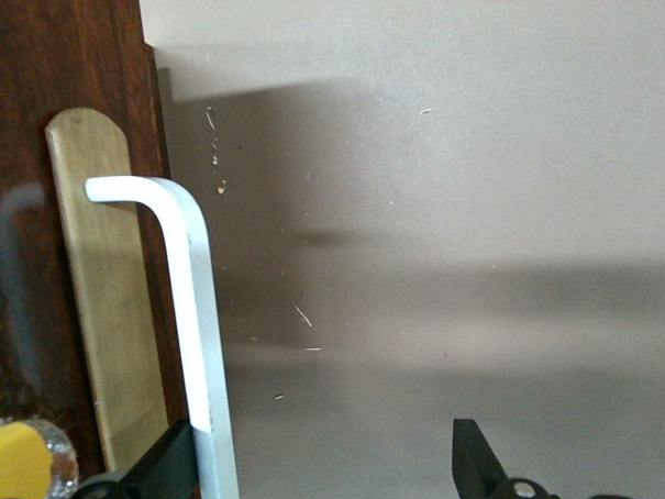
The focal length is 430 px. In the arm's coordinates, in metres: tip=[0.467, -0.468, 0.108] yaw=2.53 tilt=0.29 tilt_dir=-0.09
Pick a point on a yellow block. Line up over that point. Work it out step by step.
Yellow block: at (25, 458)
Going straight down, the gripper lands at: (383, 325)
Error right in the image ≈ -0.076 m
Error up in the image ≈ 0.015 m (measured parallel to the ground, though from here the point appears below the landing spot)
Image right, in the arm's axes = (cos(yaw), sin(yaw)) = (cos(2.53), sin(2.53)) = (-0.819, 0.574)
Image up, in the arm's axes = (-sin(yaw), cos(yaw)) = (-0.574, -0.819)
Move = error right · image right + error up · image up = -0.076 · (-0.819, 0.574) + 0.015 · (-0.574, -0.819) = (0.054, -0.056) m
Goal = tip + move = (0.467, -0.468) + (0.054, -0.056) = (0.521, -0.524) m
Distance to move = √(0.054² + (-0.056)²) = 0.078 m
Lined up already (within 0.02 m)? 0.078 ≥ 0.02, so no
